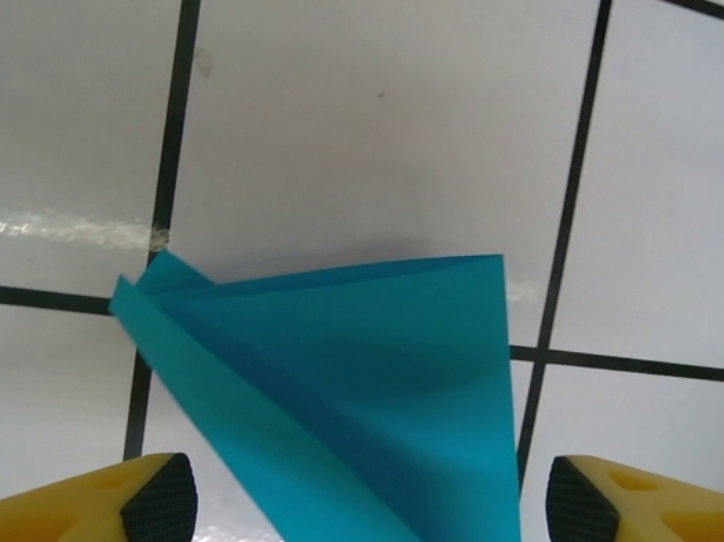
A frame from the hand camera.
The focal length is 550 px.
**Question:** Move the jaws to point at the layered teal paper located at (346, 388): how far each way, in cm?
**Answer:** 0.5 left; 0.0 up

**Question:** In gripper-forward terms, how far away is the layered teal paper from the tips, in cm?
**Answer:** 2.5

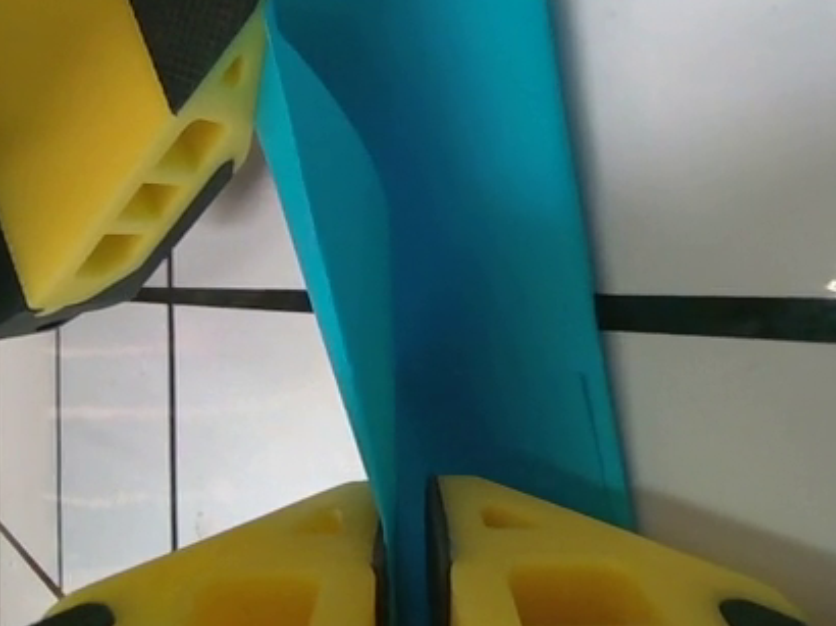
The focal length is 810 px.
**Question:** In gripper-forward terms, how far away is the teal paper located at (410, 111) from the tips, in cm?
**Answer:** 4.1

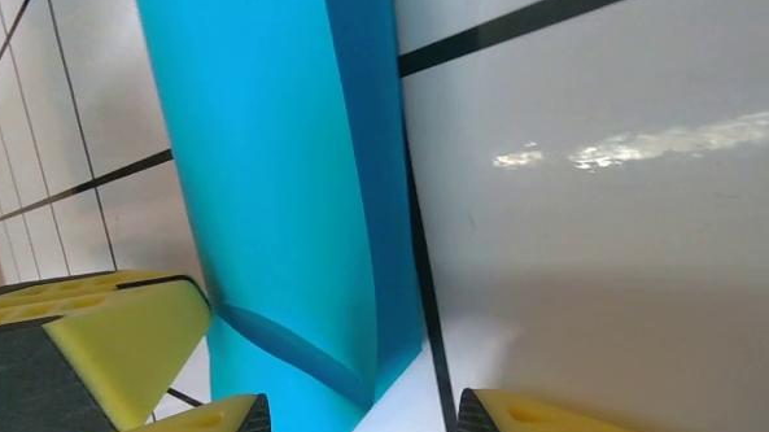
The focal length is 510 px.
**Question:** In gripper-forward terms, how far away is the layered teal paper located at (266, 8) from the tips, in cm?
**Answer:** 3.9

